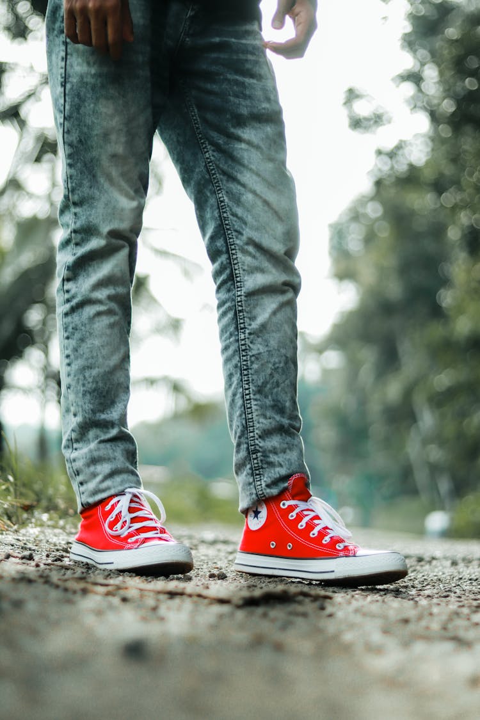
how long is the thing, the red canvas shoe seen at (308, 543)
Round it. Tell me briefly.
I'd say 0.3 m.

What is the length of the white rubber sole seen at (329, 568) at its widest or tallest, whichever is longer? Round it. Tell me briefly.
Looks like 0.3 m.

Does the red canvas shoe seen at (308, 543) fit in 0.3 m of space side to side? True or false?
true

